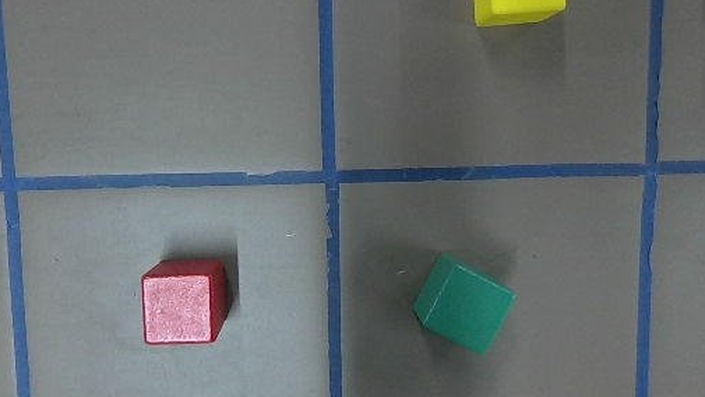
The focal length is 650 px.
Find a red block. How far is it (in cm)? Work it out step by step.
Location: (183, 291)
Edges: (184, 260), (184, 343)
Size in the image = 343 − 260 = 83 px
Physical size ≈ 6.0 cm
Distance from the camera = focal length × physical size ÷ size in the image = 650 × 6.0 ÷ 83 = 47.0 cm
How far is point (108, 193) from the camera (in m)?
0.483
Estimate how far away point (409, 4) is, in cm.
47.2
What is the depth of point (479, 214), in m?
0.490
